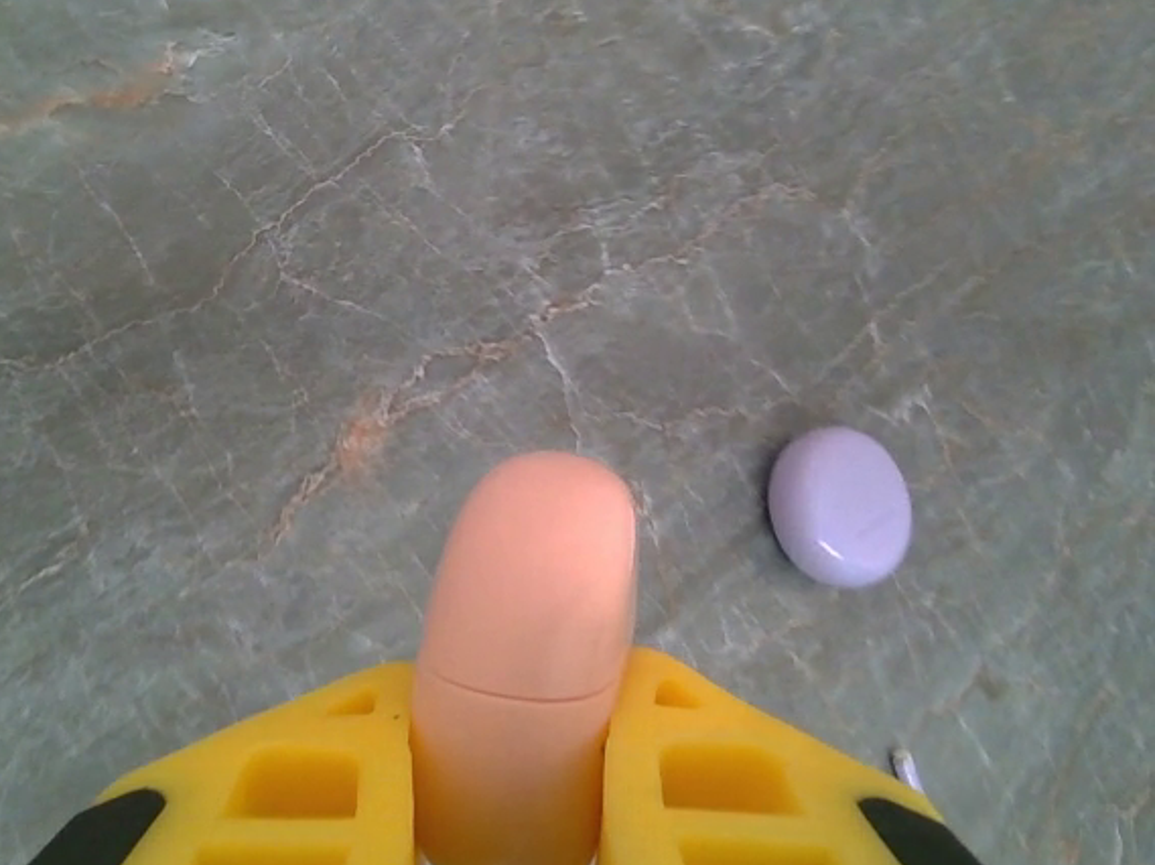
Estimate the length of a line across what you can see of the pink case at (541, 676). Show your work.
Physical size ≈ 1.9 cm
Edge pixels: (419, 655), (617, 690)
Size in pixels = √((617 − 419)² + (690 − 655)²) = 201 px
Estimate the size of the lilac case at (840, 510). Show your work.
Physical size ≈ 4.8 cm
Edge pixels: (840, 427), (840, 587)
Size in pixels = 587 − 427 = 160 px
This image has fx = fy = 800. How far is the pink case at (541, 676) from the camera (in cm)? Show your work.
Depth = focal length × physical size / size in pixels = 800 × 1.9 / 201 = 7.6 cm
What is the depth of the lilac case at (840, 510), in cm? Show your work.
Depth = focal length × physical size / size in pixels = 800 × 4.8 / 160 = 24.0 cm
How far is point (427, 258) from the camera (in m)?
0.21
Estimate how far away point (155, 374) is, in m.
0.18
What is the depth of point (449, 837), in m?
0.07
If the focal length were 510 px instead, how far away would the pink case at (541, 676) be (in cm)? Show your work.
Depth = focal length × physical size / size in pixels = 510 × 1.9 / 201 = 4.8 cm
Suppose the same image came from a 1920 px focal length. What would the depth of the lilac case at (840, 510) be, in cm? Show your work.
Depth = focal length × physical size / size in pixels = 1920 × 4.8 / 160 = 57.6 cm
